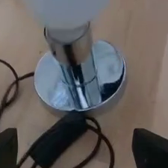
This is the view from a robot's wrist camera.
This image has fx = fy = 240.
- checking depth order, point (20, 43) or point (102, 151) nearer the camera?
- Point (102, 151) is in front.
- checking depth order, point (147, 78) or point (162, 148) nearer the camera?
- Point (162, 148) is in front.
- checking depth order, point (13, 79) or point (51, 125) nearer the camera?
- Point (51, 125) is in front.
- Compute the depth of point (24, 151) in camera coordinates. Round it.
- Maybe 22 cm.
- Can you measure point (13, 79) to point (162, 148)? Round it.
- Around 22 cm, point to point.
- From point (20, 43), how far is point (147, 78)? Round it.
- They're about 17 cm apart.
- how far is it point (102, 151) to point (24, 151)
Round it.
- Close to 7 cm.
